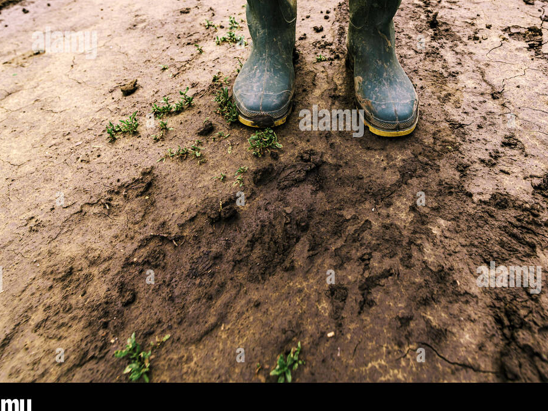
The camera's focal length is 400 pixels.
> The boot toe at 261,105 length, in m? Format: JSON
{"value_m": 0.110}
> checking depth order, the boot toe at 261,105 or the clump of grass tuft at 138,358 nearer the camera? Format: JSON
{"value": "clump of grass tuft"}
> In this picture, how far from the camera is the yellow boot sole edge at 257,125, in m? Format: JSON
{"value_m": 0.804}
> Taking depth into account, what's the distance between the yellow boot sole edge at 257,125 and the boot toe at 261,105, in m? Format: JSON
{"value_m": 0.044}
